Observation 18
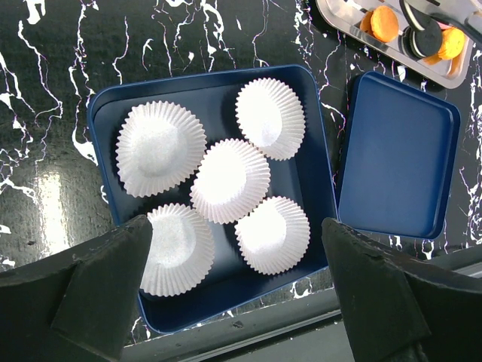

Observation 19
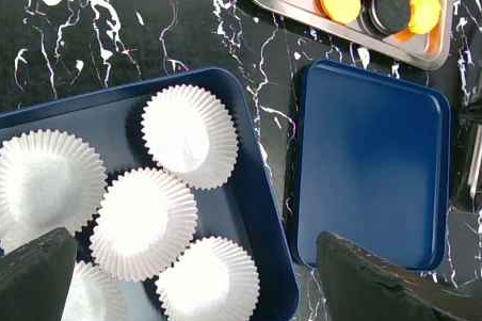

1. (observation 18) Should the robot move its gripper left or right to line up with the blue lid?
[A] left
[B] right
[B]
